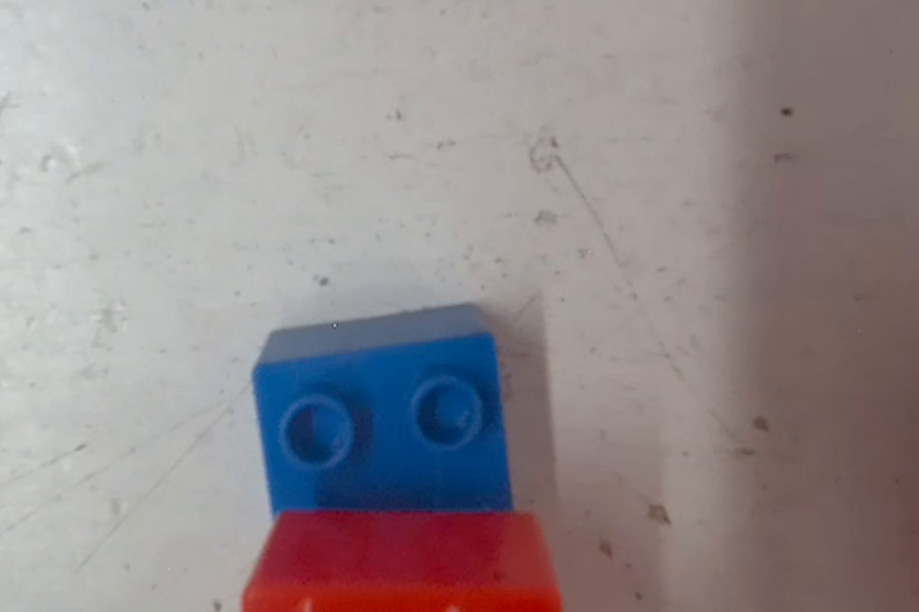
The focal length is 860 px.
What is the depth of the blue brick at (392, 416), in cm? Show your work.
Physical size: about 3.1 cm
Edges: (261, 428), (503, 406)
Apparent size = sqrt((503 - 261)^2 + (428 - 406)^2) = 243 px
Depth = focal length * physical size / apparent size = 860 * 3.1 / 243 = 11.0 cm
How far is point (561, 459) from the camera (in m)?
0.14
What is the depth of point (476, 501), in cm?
11.2
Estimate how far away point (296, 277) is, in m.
0.13
